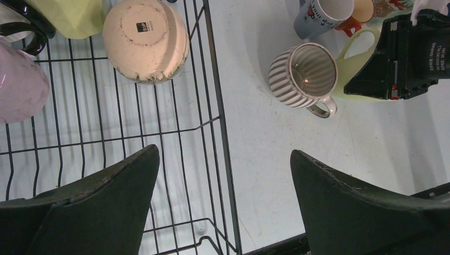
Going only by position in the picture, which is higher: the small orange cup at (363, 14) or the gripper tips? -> the small orange cup at (363, 14)
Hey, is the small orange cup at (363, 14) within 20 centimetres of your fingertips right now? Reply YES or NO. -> NO
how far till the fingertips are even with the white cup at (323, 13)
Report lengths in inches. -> about 10.7 inches
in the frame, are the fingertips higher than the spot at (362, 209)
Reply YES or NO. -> YES
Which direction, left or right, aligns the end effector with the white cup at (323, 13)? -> right
